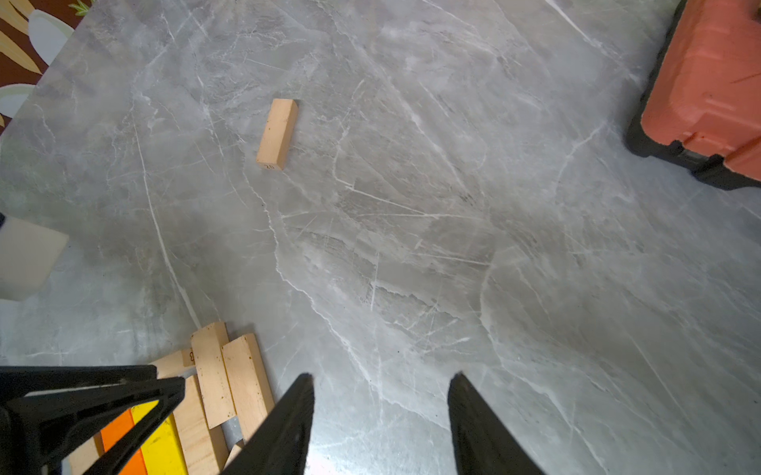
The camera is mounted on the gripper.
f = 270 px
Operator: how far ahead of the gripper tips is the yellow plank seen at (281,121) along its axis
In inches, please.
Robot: 9.7 in from the fingertips.
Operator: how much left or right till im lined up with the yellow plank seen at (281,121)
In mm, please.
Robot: Roughly 107 mm to the left for the yellow plank seen at (281,121).
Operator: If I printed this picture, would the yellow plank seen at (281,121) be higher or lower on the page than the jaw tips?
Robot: In the picture, the yellow plank seen at (281,121) appears higher than the jaw tips.
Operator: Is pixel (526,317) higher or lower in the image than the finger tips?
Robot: In the image, pixel (526,317) appears higher than the finger tips.
